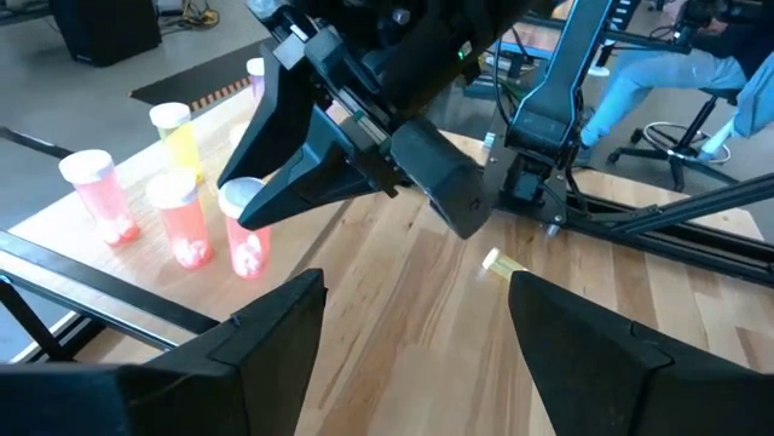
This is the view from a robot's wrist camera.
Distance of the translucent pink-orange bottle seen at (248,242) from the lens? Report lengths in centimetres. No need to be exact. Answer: roughly 24 centimetres
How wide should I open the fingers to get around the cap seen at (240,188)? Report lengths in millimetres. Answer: roughly 23 millimetres
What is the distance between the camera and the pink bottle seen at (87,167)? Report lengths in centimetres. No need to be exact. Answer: roughly 24 centimetres
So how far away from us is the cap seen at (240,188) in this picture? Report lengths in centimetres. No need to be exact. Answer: roughly 21 centimetres
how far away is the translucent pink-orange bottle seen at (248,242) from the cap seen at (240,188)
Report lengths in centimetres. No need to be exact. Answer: roughly 4 centimetres
